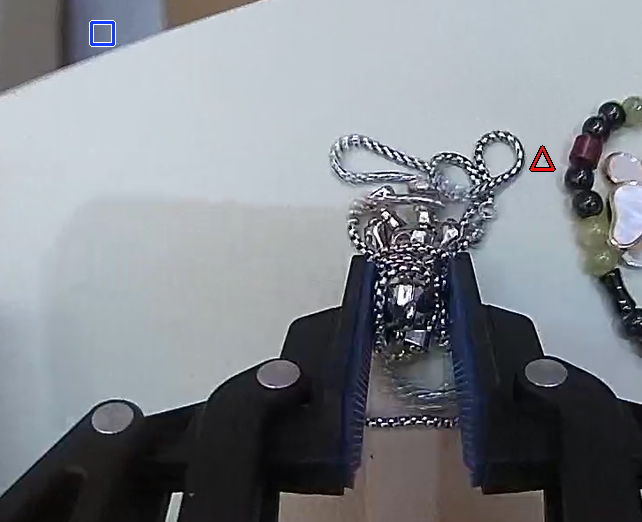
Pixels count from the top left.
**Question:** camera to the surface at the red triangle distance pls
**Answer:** 14.0 cm from the camera.

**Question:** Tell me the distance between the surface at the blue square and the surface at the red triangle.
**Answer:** It's about 74.8 cm.

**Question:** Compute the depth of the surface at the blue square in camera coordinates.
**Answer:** Its depth is about 70.7 cm.

